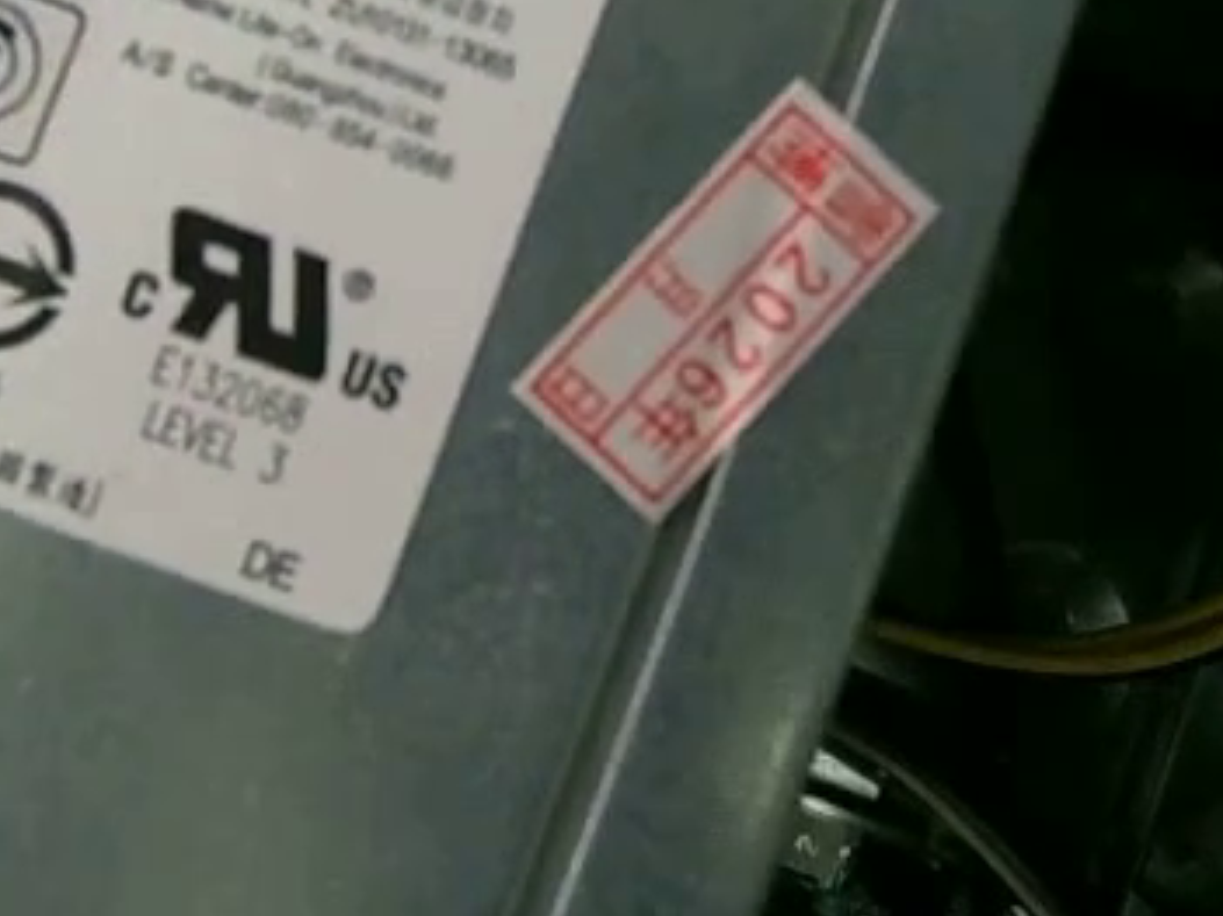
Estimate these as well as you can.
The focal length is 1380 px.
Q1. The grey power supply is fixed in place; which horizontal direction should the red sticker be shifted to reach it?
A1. Left.

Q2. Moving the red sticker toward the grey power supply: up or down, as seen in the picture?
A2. Down.

